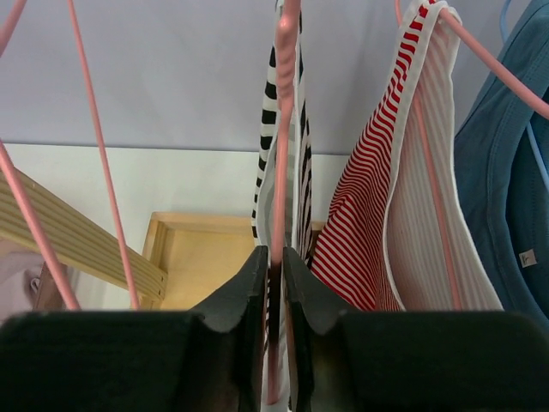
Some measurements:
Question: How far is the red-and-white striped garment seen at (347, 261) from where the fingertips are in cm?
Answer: 31.6

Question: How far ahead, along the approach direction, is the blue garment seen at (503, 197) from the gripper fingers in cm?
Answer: 9.6

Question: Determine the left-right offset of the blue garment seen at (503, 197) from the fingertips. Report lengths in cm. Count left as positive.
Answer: -18.2

